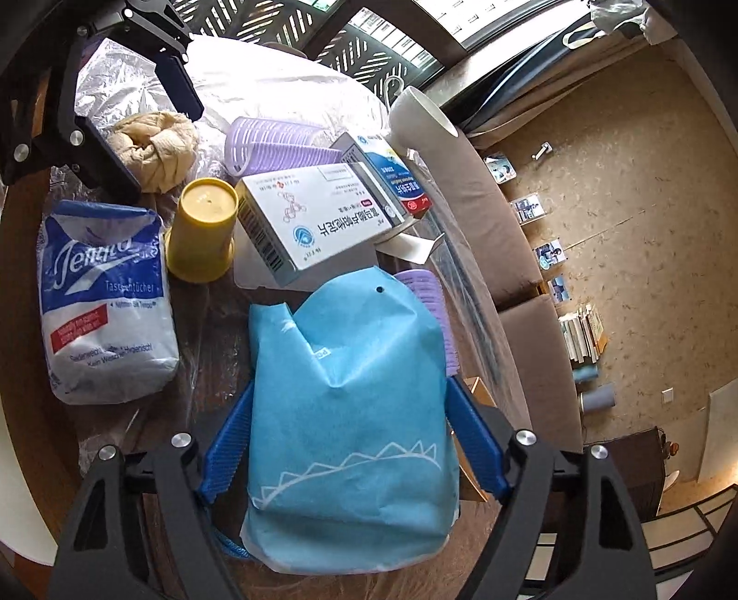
Q: Any idea how far the spot at (296,451) is from the spot at (521,129)? [centimetres] No need to be exact. Say it as you would aloud.
A: One hundred seventy-four centimetres.
Q: Tell me the distance between the spot at (411,438) and the spot at (139,165). [centimetres] No need to be exact. Say it as you would aloud.
A: Seventeen centimetres.
Q: Depth check: which is nearer the camera, the spot at (557,211) or the spot at (296,451)?
A: The spot at (296,451).
Q: Judging by depth only, is the spot at (139,165) nearer to the viewer than the spot at (521,129)?
A: Yes.
Q: From where this photo was taken, how far away is the spot at (411,438)? [centimetres] No need to be exact. Say it as you would aloud.
A: Nine centimetres.
Q: Is the spot at (393,477) in excess of 4 centimetres from the lens?
A: Yes.
Q: What's the range from the camera to the spot at (195,227)? [centimetres] No need to be exact. Say it as you would aloud.
A: Ten centimetres.
Q: Between the spot at (393,477) and the spot at (195,227), what's the distance? [centimetres] No need to be exact. Say it as you would aloud.
A: Twelve centimetres.
